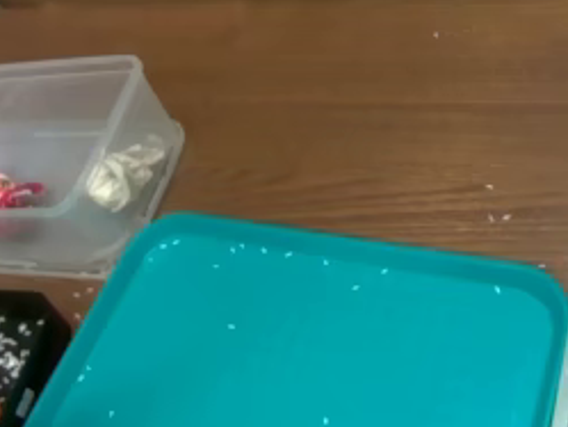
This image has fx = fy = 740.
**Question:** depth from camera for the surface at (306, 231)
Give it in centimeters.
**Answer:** 64.5

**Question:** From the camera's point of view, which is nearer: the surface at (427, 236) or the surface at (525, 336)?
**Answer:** surface at (525, 336)

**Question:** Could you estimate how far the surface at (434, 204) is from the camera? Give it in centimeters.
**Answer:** 63.0

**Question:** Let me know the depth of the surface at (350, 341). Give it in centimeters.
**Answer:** 58.2

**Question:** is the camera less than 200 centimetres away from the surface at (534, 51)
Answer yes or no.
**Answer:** yes

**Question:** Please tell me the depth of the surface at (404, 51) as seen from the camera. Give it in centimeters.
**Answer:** 75.4

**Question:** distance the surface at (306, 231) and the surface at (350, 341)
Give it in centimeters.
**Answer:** 11.0

